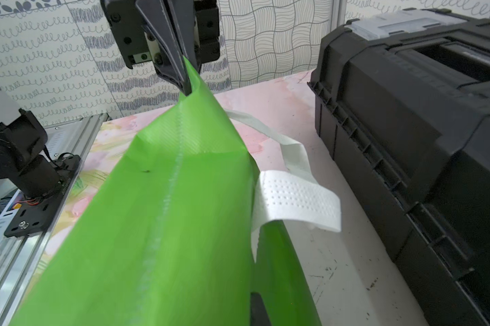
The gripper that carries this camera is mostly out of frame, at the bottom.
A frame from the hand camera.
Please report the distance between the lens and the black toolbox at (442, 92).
About 19.0 centimetres.

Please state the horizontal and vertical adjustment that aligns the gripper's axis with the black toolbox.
16.6 centimetres right, 6.1 centimetres up.

